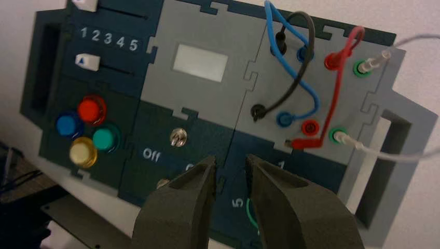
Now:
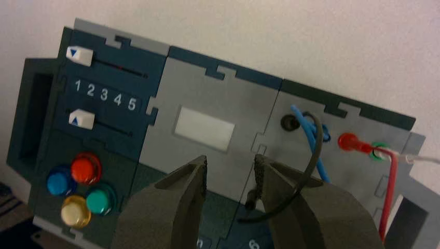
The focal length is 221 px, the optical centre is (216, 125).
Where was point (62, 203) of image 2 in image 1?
[70, 144]
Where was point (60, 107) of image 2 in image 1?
[68, 54]
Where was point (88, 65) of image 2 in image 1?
[93, 10]
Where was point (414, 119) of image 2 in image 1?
[395, 35]
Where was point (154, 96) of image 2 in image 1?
[153, 36]
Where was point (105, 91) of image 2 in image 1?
[108, 35]
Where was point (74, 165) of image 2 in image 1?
[81, 107]
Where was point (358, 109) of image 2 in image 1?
[341, 30]
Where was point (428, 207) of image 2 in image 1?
[411, 119]
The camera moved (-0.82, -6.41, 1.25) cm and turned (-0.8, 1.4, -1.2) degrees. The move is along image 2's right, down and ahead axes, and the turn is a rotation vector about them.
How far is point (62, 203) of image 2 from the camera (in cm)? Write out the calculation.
Same point in image 1: (70, 144)
Lens distortion: small
Without the rotation = (70, 144) rotated by (0.8, -1.4, 1.2) degrees = (62, 138)
Disparity in y = 138 − 203 = -65 px
Pixels from centre = 138 − 125 = 13 px
Depth = (focal length × move down − pixels from centre × move ahead) ÷ disparity = (221 × (-6.41) − 13 × 1.25) ÷ (-65) = (-1416.61 − 16.25) ÷ (-65) = -1432.86 ÷ (-65) = 22.0 cm
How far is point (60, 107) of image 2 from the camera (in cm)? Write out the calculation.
Same point in image 1: (68, 54)
Lens distortion: small
Without the rotation = (68, 54) rotated by (0.8, -1.4, 1.2) degrees = (61, 46)
Disparity in y = 46 − 107 = -61 px
Pixels from centre = 46 − 125 = -79 px
Depth = (focal length × move down − pixels from centre × move ahead) ÷ disparity = (221 × (-6.41) − (-79) × 1.25) ÷ (-61) = (-1416.61 − (-98.75)) ÷ (-61) = -1317.86 ÷ (-61) = 21.6 cm
